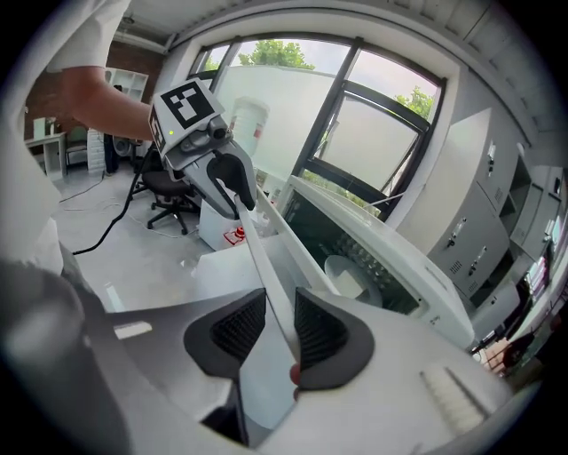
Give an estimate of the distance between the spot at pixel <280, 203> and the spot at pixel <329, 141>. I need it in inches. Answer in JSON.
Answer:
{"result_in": 47.9}
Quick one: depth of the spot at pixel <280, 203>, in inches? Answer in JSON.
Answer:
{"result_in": 13.7}
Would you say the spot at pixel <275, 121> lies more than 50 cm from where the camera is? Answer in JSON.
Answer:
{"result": true}
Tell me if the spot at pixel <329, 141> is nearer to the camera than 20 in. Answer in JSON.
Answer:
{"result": false}
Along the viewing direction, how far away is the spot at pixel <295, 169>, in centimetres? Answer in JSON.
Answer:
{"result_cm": 120.0}
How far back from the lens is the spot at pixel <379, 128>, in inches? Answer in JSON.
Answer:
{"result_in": 35.7}
